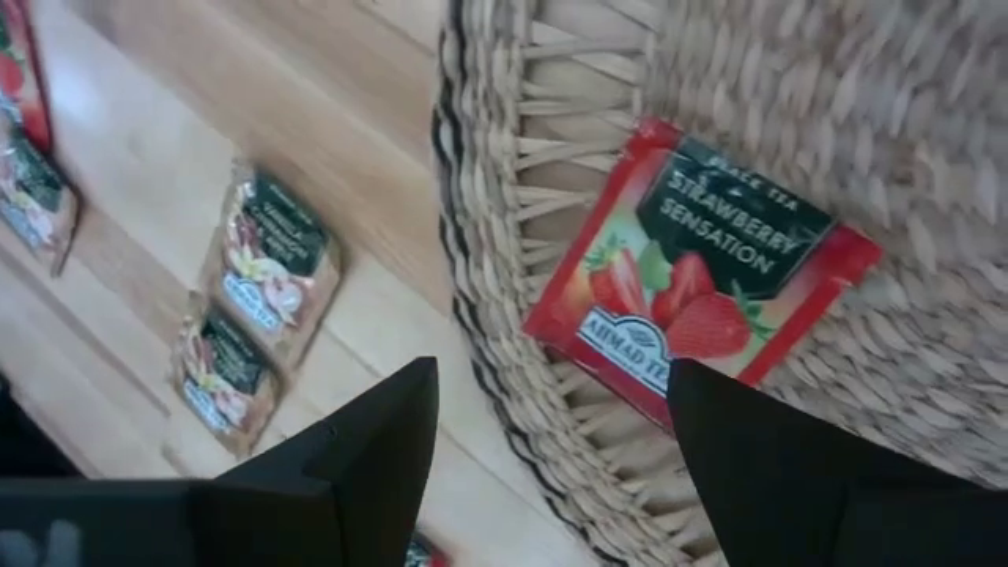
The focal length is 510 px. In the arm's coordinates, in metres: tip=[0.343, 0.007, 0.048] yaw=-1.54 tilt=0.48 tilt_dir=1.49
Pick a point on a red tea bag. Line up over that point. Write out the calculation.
Red tea bag: at (703, 271)
Going straight down, the gripper lands at: (619, 304)
Gap right in the picture ≈ 0.022 m
Gap up in the picture ≈ 0.012 m
Picture right, in the arm's axes = (cos(yaw), sin(yaw)) = (cos(-1.54), sin(-1.54)) = (0.031, -1.000)
Picture up, in the arm's axes = (-sin(yaw), cos(yaw)) = (1.000, 0.031)
Move = gap right × picture right + gap up × picture up = 0.022 × (0.031, -1.000) + 0.012 × (1.000, 0.031) = (0.013, -0.022) m
New position = tip + move = (0.343, 0.007) + (0.013, -0.022) = (0.356, -0.015) m
Distance to move = √(0.013² + (-0.022)²) = 0.026 m
Lined up before moving (within 0.02 m)? 0.026 ≥ 0.02, so no
